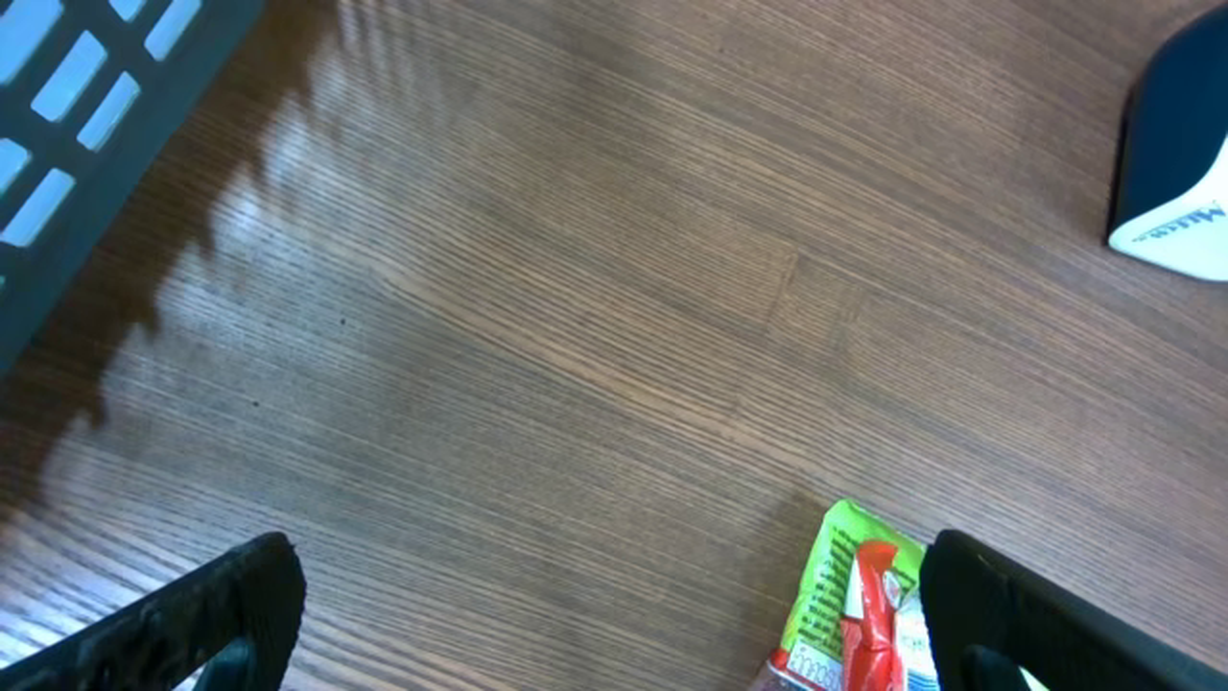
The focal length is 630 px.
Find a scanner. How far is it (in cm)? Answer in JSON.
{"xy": [1180, 164], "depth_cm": 28.2}
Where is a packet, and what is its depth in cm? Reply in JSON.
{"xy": [858, 605], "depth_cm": 25.1}
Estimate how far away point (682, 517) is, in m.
0.265
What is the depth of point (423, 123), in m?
0.265
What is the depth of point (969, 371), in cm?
30.0
